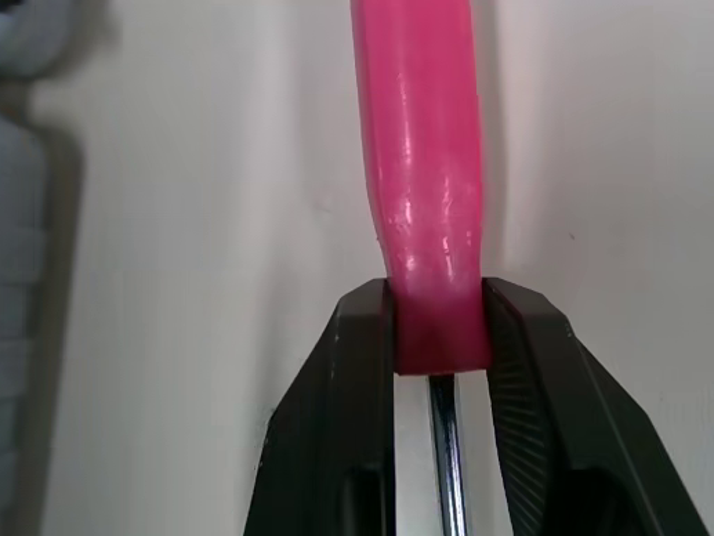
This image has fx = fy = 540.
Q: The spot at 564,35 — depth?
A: It's roughly 0.103 m from the lens.
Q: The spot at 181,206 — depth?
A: It's roughly 0.124 m from the lens.
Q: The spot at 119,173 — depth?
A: It's roughly 0.127 m from the lens.
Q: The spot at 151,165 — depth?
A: It's roughly 0.125 m from the lens.
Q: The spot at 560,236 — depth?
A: It's roughly 0.100 m from the lens.
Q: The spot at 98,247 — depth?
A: It's roughly 0.127 m from the lens.
